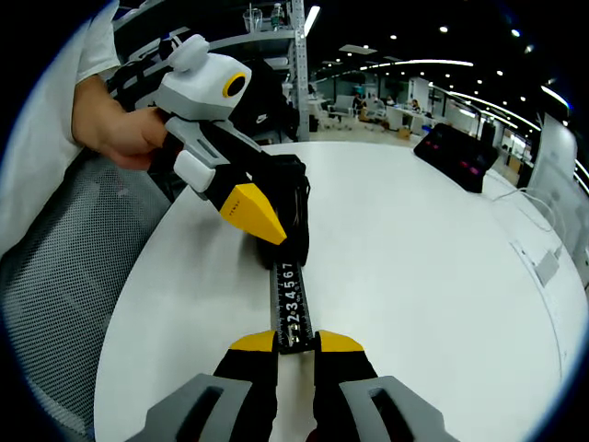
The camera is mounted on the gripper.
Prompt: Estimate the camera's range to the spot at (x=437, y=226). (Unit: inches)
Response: 8.6

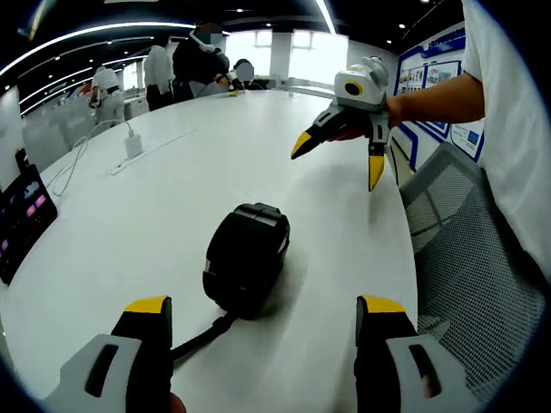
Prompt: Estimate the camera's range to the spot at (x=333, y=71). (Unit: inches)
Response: 156.5

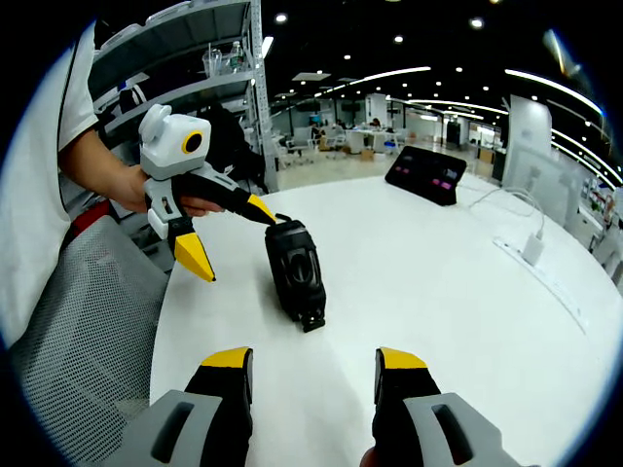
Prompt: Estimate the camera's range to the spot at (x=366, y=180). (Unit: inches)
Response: 23.7

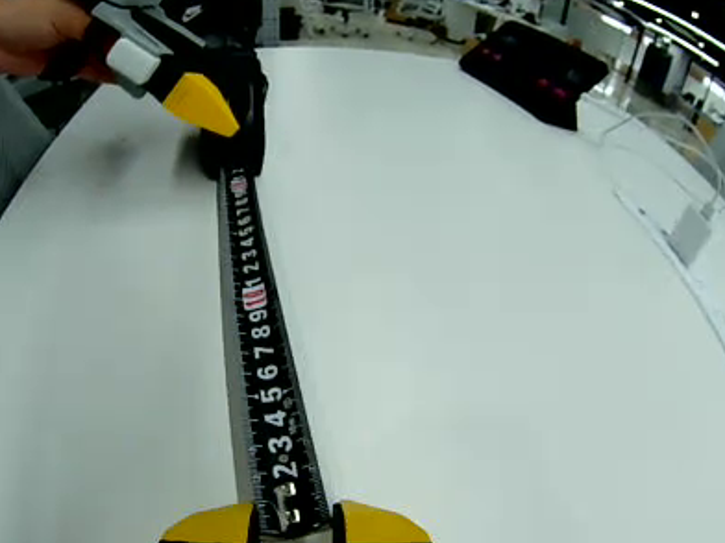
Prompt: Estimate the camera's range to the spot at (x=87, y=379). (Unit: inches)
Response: 5.4

